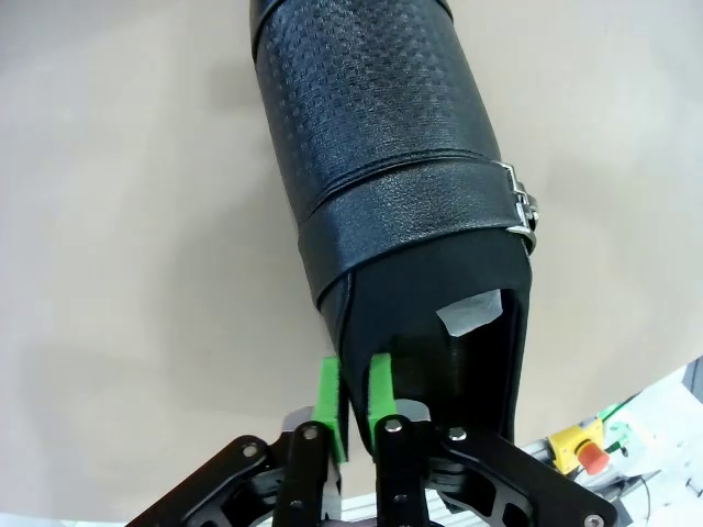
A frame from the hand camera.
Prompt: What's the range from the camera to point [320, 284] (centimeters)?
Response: approx. 12.0 centimeters

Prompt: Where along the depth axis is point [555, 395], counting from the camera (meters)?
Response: approx. 0.277 meters

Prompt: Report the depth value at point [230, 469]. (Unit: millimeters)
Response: approx. 92 millimeters

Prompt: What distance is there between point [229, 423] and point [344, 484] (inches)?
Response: approx. 4.0 inches

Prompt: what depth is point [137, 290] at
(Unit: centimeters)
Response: approx. 18.5 centimeters

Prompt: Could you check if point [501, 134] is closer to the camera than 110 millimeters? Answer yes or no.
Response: no

